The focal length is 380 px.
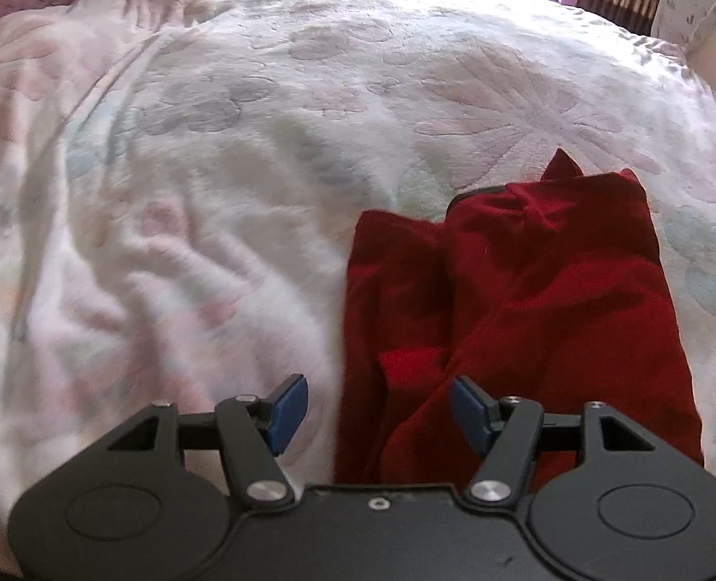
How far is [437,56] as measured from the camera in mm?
477

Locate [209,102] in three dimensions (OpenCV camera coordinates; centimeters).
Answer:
(-17.6, -21.8, 38.4)

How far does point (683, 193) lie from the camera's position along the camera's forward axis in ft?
1.130

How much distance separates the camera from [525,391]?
0.172 m

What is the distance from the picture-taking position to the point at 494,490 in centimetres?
5.9

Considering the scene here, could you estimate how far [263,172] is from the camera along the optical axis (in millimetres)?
318

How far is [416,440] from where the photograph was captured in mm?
161

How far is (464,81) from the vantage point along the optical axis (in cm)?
43.5

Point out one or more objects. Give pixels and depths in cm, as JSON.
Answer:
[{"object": "white flowered blanket", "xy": [219, 162], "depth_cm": 33.1}, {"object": "dark red garment", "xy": [515, 305], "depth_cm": 19.9}]

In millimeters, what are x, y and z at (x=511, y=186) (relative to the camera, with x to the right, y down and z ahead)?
(115, -79, 266)

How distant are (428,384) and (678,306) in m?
0.262

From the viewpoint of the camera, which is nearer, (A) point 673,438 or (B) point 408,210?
(A) point 673,438

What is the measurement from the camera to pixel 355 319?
225 mm

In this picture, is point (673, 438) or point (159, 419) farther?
point (673, 438)

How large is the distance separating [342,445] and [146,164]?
325mm

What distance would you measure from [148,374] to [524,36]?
830mm

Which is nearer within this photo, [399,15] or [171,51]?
[171,51]

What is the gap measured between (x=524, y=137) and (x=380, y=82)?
18.8 centimetres
